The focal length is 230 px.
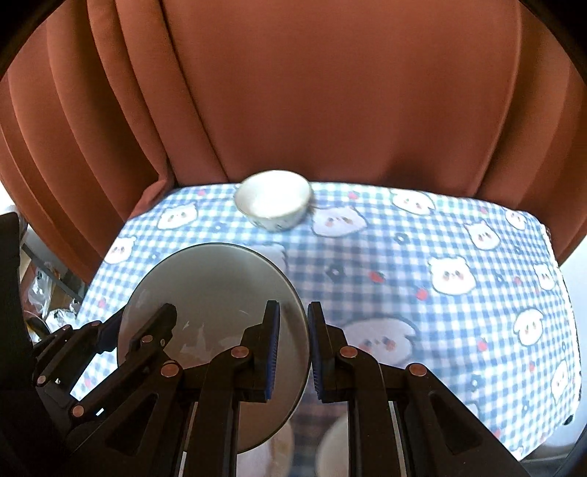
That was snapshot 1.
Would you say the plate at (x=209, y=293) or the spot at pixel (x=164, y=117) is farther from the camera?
spot at pixel (x=164, y=117)
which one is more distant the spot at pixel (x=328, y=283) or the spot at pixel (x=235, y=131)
spot at pixel (x=235, y=131)
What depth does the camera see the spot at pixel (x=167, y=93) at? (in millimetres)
286
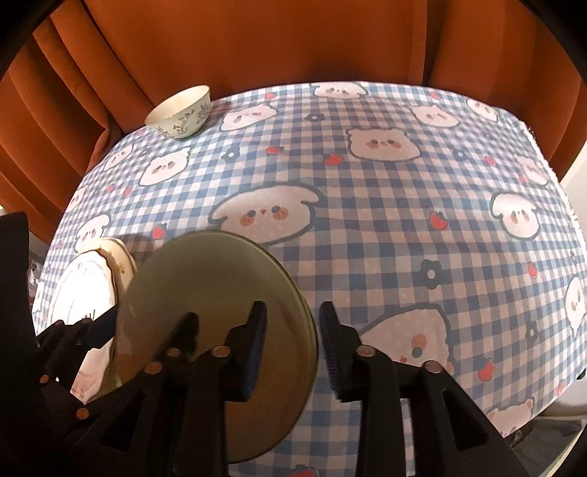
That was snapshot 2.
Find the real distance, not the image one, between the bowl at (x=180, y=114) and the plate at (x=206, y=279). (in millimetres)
282
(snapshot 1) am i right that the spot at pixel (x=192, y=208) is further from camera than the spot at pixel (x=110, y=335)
yes
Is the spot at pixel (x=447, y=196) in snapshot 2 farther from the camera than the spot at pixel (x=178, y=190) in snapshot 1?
no
